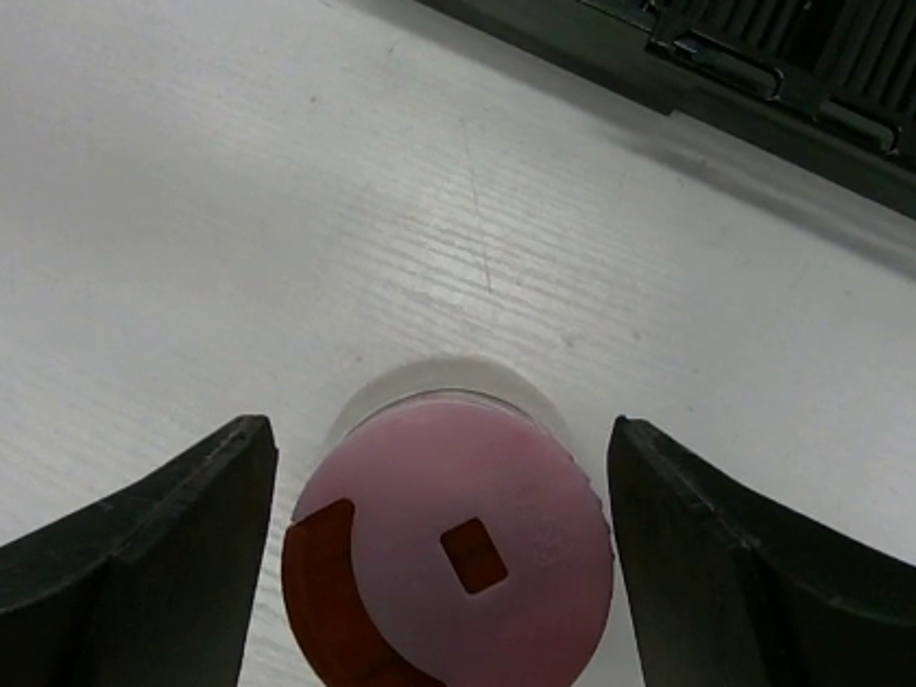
my fingertips and the pink-capped bottle located at (446,583): how far apart? Give it in mm. Format: JSON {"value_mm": 35}
